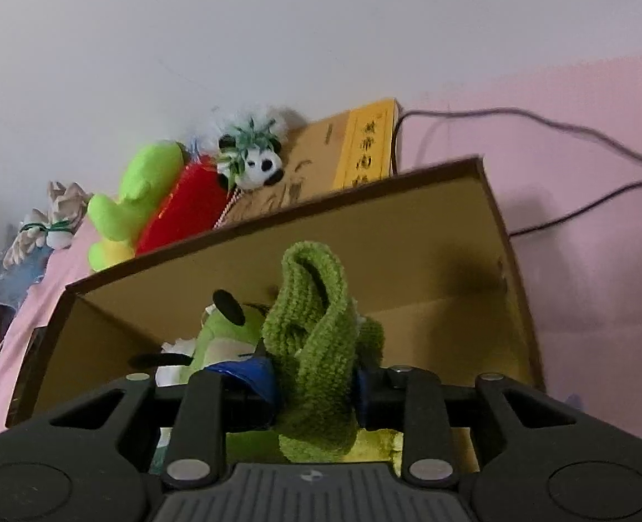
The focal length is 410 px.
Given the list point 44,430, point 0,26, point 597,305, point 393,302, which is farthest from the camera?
point 0,26

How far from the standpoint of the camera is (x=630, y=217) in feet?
0.795

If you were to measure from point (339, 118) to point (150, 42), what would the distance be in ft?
0.824

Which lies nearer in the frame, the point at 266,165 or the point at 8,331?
the point at 266,165

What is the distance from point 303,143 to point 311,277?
37.5 centimetres

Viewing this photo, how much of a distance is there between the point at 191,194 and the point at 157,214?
0.045 m

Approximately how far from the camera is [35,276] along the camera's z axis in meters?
0.617

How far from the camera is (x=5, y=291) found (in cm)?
60.5

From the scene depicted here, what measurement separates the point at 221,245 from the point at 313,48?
270mm

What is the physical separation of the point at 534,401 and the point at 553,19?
41.8 centimetres

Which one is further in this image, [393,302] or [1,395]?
[1,395]

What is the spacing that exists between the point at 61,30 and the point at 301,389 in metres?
0.563

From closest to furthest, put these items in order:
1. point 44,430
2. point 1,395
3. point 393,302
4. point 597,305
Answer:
point 44,430 < point 597,305 < point 393,302 < point 1,395

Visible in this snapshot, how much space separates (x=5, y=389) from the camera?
1.562 feet

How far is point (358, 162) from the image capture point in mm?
405

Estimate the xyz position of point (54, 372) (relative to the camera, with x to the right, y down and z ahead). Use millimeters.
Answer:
(-208, 90, 268)

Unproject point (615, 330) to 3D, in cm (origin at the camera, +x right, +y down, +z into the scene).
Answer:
(18.3, 4.5, 20.6)

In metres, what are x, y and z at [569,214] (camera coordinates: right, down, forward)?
(0.189, -0.034, 0.272)

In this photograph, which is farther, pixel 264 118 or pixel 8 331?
pixel 8 331

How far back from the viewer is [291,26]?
1.279 feet

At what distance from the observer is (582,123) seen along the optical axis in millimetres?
311

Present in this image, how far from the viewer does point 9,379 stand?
0.484 m

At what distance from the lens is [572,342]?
0.218m
